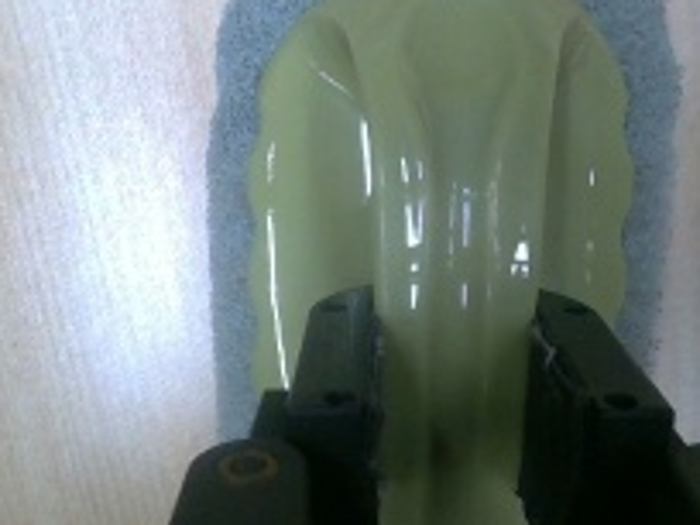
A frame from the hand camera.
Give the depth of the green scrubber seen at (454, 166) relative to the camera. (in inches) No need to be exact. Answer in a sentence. The green scrubber seen at (454, 166) sits about 4 inches away.
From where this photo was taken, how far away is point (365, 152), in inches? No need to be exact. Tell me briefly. Roughly 4 inches from the viewpoint.
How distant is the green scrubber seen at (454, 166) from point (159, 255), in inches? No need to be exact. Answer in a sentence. It's about 3 inches.
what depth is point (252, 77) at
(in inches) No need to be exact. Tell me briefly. Maybe 6 inches.
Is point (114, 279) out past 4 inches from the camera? Yes
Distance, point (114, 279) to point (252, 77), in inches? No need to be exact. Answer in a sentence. It comes to 2 inches.
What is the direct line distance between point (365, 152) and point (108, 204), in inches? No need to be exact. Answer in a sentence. It's about 3 inches.
